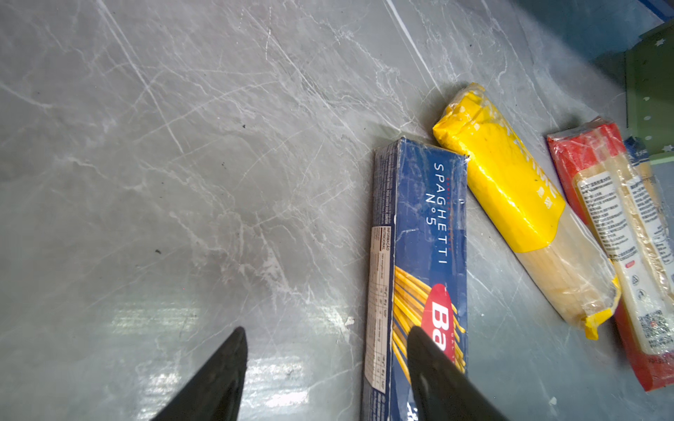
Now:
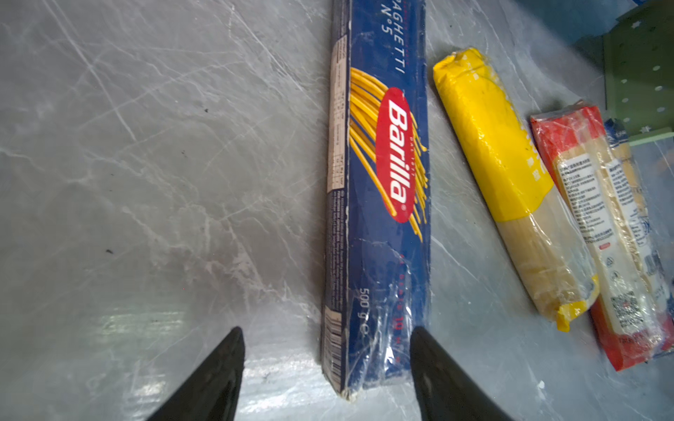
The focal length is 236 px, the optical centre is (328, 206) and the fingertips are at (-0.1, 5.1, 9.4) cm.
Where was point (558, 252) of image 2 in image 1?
[579, 272]
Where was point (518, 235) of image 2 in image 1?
[539, 263]
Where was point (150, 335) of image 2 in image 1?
[189, 328]
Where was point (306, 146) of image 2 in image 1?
[331, 160]
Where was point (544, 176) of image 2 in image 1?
[556, 200]
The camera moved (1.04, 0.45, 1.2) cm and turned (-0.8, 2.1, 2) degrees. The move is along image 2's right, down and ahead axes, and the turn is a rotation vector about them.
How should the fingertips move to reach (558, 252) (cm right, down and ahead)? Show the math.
Match in image 1: (579, 272)
Lens distortion: small
Corrected for the turn = (579, 272) rotated by (0.8, -2.1, -2) degrees = (562, 258)
Shift in y = 258 - 252 = 6 px, too small to triangulate
Depth: about 22.0 cm
Right of the camera: about 21.5 cm
Down from the camera: about 4.0 cm
From the fingertips = (right, down, depth) - fingertips = (21.5, 4.0, 22.0) - (-0.1, 5.1, 9.4) = (21.6, -1.1, 12.6) cm
Is that point where the fingertips would close? no
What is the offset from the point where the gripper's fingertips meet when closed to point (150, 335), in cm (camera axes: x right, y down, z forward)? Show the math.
Match in image 1: (189, 328)
Lens distortion: small
Corrected for the turn = (189, 328) rotated by (0.8, -2.1, -2) degrees = (183, 331)
Shift in x = 183 - 150 = 33 px
Pixels from centre = 183 - 328 = -145 px
Depth = (focal length * move right - pixels from centre * move ahead) / shift = (236 * 1.04 - (-145) * 1.2) / 33 = (245.44 - (-174)) / 33 = 419.44 / 33 = 12.7 cm
Right of the camera: about -9.6 cm
Down from the camera: about 6.5 cm
From the fingertips = (right, down, depth) - fingertips = (-9.6, 6.5, 12.7) - (-0.1, 5.1, 9.4) = (-9.5, 1.4, 3.3) cm
Is that point where the fingertips would close? no
